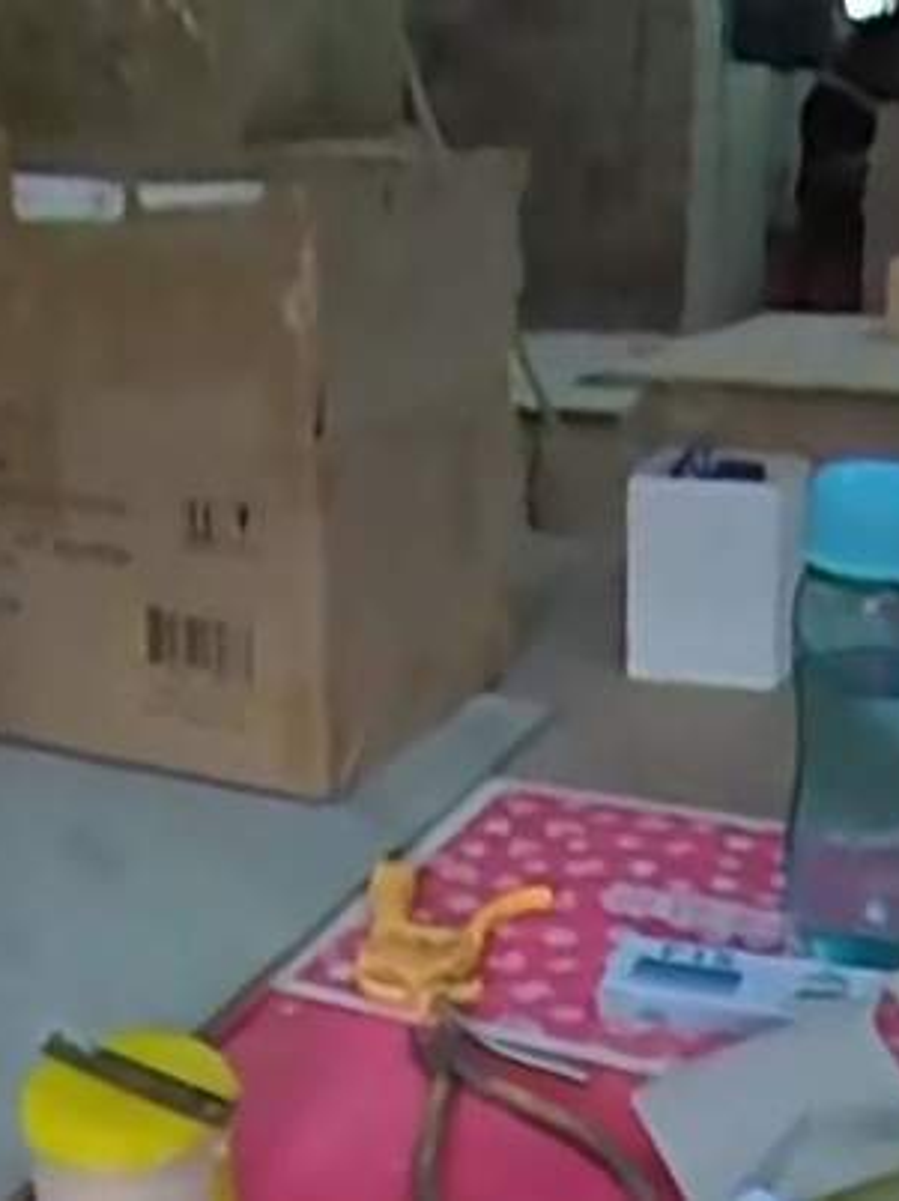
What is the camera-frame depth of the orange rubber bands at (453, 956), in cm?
91.8
